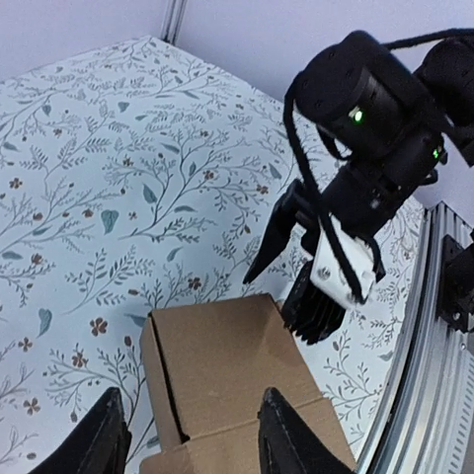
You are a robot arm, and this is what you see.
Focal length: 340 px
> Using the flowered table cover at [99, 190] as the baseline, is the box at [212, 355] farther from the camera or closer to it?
Closer
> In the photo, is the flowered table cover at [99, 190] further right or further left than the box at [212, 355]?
Left
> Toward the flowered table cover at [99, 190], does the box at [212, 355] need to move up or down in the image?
Up
